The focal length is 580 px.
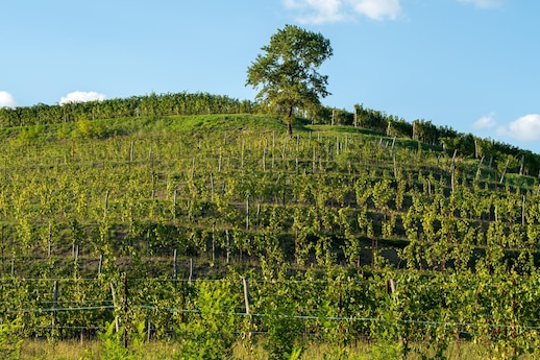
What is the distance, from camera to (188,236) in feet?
78.3

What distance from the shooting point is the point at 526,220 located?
1182 inches

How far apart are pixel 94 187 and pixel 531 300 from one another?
81.4 ft

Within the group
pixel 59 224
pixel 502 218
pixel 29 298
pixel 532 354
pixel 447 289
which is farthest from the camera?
pixel 502 218

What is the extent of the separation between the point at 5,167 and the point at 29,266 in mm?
18368

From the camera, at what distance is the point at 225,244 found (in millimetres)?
23629

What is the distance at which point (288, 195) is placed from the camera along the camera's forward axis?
28688 millimetres

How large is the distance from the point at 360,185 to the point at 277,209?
229 inches

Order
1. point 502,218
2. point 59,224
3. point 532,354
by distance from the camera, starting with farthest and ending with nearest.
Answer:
point 502,218 → point 59,224 → point 532,354

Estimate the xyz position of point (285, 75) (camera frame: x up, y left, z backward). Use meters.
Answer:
(7.68, -1.11, -42.68)

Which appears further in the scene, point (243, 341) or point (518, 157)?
point (518, 157)

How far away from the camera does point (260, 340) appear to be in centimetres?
1112

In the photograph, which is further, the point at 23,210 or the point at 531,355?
the point at 23,210

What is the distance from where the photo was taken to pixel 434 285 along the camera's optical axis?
11.6 m

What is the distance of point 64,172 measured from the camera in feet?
117

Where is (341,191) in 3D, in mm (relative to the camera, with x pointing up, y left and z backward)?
(-558, -3493, -28444)

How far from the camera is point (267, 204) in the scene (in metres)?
27.9

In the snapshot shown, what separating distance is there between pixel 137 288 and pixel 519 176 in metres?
32.7

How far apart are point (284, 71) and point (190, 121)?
9.92m

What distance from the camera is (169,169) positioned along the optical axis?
33.6m

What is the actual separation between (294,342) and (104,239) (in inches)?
642

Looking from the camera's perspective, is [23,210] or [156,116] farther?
[156,116]

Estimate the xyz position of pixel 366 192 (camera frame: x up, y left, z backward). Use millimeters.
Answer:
(-613, -4748, -28608)
